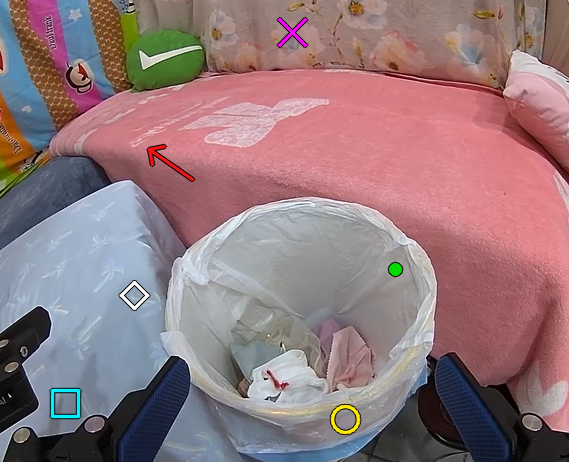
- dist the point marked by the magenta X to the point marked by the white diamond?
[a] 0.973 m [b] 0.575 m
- [a] 0.973 m
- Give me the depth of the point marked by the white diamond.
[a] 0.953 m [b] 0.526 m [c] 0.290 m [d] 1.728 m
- [c] 0.290 m
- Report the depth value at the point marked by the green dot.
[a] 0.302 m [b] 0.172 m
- [a] 0.302 m
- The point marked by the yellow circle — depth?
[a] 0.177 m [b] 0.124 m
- [a] 0.177 m
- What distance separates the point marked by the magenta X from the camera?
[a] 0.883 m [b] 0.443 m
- [a] 0.883 m
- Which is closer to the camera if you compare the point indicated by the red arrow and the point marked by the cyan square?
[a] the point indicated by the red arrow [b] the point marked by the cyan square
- [b] the point marked by the cyan square
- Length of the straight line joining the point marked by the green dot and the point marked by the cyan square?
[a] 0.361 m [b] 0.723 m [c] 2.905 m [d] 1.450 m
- [a] 0.361 m
